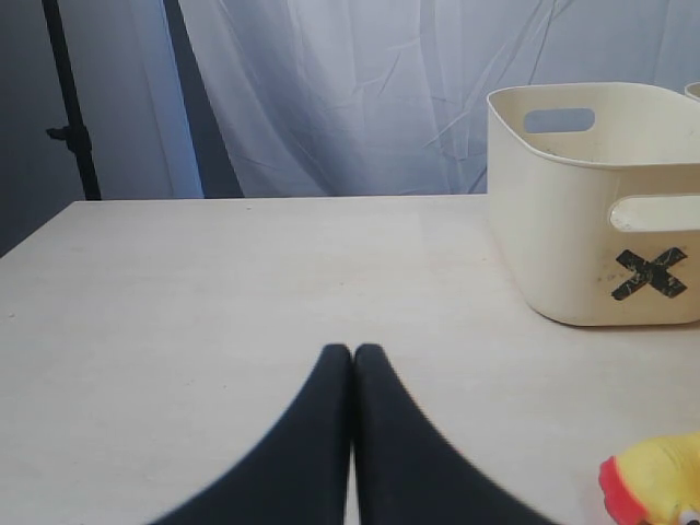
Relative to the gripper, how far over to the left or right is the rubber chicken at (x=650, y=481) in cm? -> 15.3 cm to the right
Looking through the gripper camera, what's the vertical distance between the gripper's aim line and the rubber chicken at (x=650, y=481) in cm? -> 14.3 cm down
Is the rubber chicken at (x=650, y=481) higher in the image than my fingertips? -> no
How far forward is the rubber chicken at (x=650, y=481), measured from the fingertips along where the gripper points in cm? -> 11.7 cm
